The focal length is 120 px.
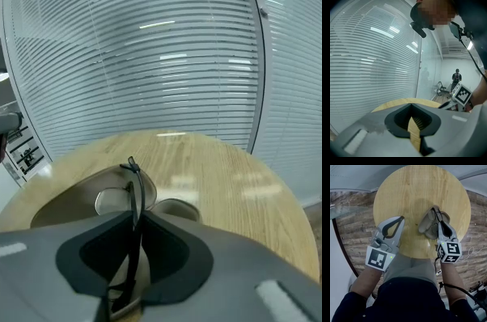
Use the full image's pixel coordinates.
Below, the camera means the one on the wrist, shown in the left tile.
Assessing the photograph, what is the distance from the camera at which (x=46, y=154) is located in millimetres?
642

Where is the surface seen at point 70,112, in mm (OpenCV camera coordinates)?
(-422, -230, 454)

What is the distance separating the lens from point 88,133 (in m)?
0.523

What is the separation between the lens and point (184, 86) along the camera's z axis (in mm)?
382

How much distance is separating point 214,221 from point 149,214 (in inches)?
5.15

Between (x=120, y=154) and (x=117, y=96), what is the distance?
0.805 ft

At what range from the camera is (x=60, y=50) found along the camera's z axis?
0.276 m

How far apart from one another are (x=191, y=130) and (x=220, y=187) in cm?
31.6

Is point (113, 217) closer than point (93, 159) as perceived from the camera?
Yes

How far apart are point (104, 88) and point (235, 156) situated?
0.486 meters

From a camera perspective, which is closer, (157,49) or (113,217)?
(113,217)

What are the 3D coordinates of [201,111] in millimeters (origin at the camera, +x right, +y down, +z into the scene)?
(156, -179, 434)

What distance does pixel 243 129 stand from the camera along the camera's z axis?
1.521ft

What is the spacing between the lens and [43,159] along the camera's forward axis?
5.534ft

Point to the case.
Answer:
(72, 197)

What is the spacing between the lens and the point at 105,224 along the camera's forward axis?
73 millimetres

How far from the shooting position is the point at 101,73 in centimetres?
35.4

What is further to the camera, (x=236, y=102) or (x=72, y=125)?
(x=72, y=125)

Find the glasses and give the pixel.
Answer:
(113,201)
